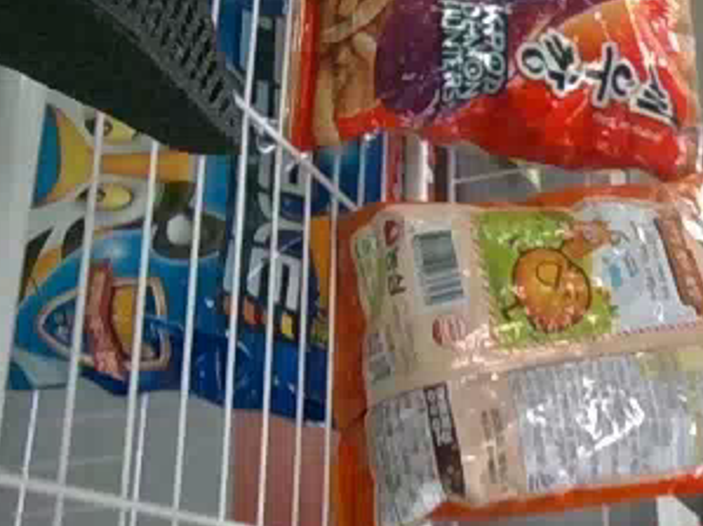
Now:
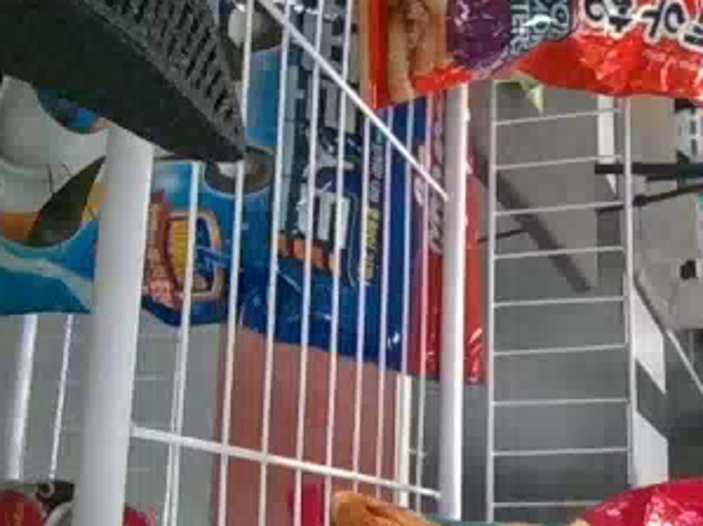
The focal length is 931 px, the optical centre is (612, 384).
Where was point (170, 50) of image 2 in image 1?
on the gripper
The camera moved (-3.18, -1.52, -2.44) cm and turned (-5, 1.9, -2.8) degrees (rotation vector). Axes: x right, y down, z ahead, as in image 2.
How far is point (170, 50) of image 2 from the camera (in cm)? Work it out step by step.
Match in image 1: it moves with the camera, so can't triangulate
Depth ≈ 12.7 cm
